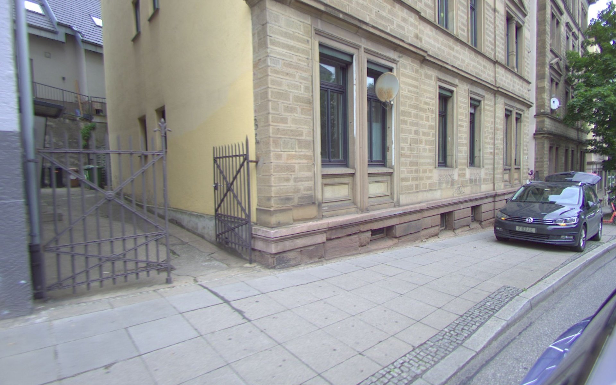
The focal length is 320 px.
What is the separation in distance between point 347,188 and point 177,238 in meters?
3.82

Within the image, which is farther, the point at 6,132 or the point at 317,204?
the point at 317,204

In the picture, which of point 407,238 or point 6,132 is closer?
point 6,132

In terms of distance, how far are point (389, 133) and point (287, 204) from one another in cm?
338

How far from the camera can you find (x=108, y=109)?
43.1ft

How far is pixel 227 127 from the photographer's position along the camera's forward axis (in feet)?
19.2

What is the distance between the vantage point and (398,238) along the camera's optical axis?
7.24m

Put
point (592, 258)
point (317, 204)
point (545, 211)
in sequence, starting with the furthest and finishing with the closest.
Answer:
point (545, 211) > point (592, 258) > point (317, 204)

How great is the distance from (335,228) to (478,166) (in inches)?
293

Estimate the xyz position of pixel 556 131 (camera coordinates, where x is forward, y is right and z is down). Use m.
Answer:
(16.52, 13.11, -2.85)

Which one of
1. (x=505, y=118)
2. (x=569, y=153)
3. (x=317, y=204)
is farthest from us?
(x=569, y=153)

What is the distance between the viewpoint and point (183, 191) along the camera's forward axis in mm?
7648

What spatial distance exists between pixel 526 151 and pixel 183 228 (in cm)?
1427

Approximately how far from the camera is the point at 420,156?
25.6 ft

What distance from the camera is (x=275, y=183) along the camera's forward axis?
4.92 metres

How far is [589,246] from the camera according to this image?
23.8ft

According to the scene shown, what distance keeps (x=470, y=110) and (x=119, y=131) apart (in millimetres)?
12412

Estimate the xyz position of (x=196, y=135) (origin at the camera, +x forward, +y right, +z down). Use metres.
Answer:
(6.95, -2.35, -1.12)

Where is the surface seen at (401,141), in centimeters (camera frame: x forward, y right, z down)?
(721, 221, -103)

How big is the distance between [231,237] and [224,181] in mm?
1004

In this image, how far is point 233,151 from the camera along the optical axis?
5.69 m

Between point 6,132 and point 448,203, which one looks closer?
point 6,132

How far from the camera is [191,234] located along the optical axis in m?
7.19
